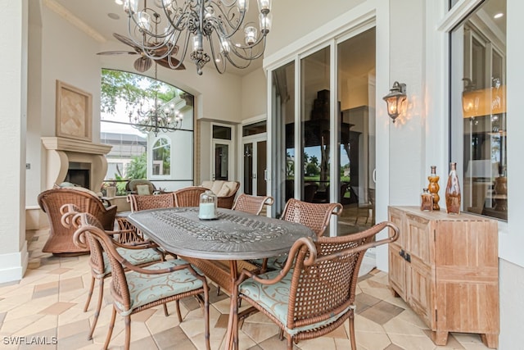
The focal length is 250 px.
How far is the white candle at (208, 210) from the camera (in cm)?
204.9
